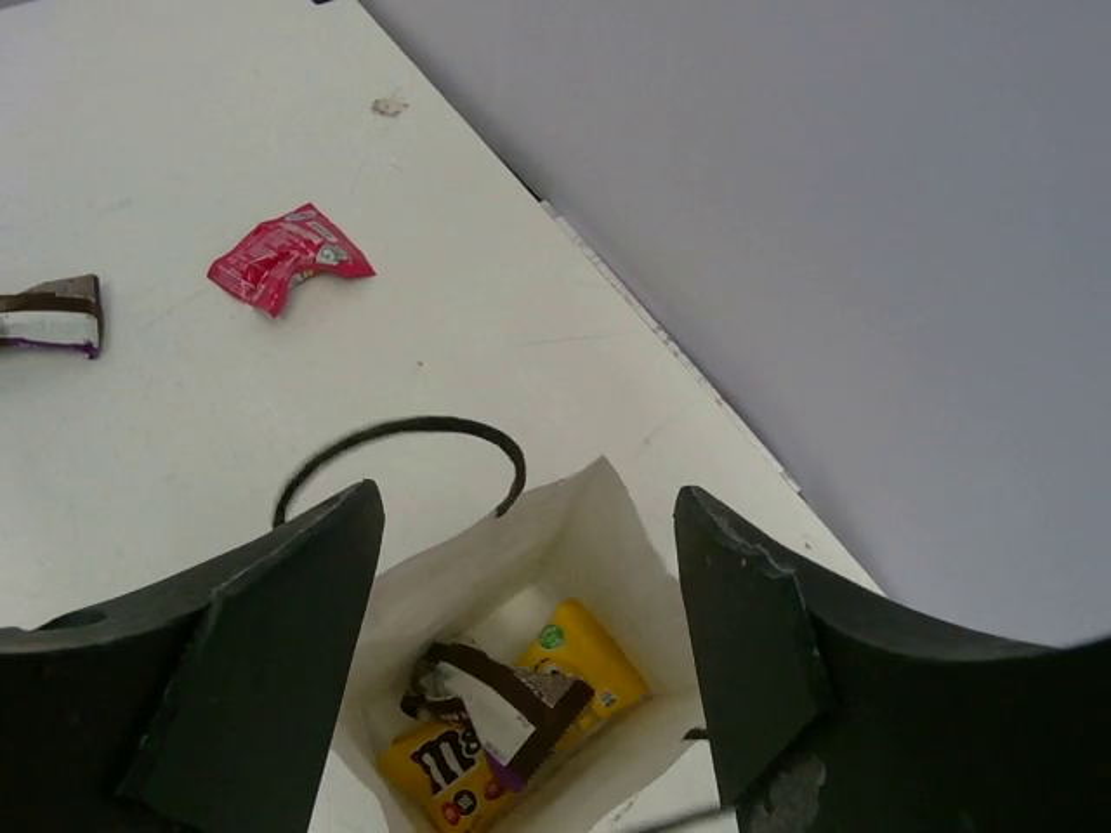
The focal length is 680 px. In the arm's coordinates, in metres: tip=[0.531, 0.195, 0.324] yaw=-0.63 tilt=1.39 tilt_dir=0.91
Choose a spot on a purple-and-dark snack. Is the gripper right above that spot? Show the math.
Purple-and-dark snack: at (504, 695)
Spot straight below the gripper: (474, 677)
Offset right in the image ~ 0.016 m
Offset up in the image ~ -0.009 m
Image right, in the arm's axes = (cos(yaw), sin(yaw)) = (cos(-0.63), sin(-0.63)) = (0.808, -0.589)
Image up, in the arm's axes = (-sin(yaw), cos(yaw)) = (0.589, 0.808)
Move = offset right * image right + offset up * image up = 0.016 * (0.808, -0.589) + (-0.009) * (0.589, 0.808) = (0.008, -0.017) m
Goal = tip + move = (0.531, 0.195) + (0.008, -0.017) = (0.539, 0.178) m
Length of the move = sqrt(0.008**2 + (-0.017)**2) = 0.019 m
Lined up (within 0.02 m)? 0.019 < 0.02, so yes
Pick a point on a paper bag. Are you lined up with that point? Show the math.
Paper bag: at (591, 521)
Spot straight below the gripper: (474, 677)
Offset right in the image ~ 0.038 m
Offset up in the image ~ 0.043 m
Image right, in the arm's axes = (cos(yaw), sin(yaw)) = (cos(-0.63), sin(-0.63)) = (0.808, -0.589)
Image up, in the arm's axes = (-sin(yaw), cos(yaw)) = (0.589, 0.808)
Move = offset right * image right + offset up * image up = 0.038 * (0.808, -0.589) + 0.043 * (0.589, 0.808) = (0.056, 0.012) m
Goal = tip + move = (0.531, 0.195) + (0.056, 0.012) = (0.587, 0.207) m
Length of the move = sqrt(0.056**2 + 0.012**2) = 0.057 m
Lined up (within 0.02 m)? 0.057 >= 0.02, so no
